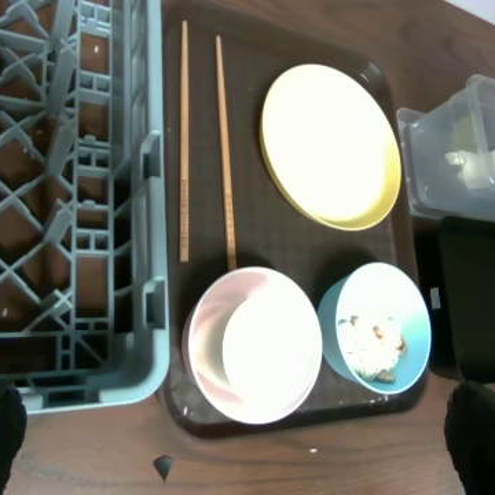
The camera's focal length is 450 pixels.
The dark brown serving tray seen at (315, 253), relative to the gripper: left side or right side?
Right
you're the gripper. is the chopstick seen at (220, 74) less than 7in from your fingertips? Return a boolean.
False
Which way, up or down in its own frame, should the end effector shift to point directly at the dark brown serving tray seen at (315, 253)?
Down
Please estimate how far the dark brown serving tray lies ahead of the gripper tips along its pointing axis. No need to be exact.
13in
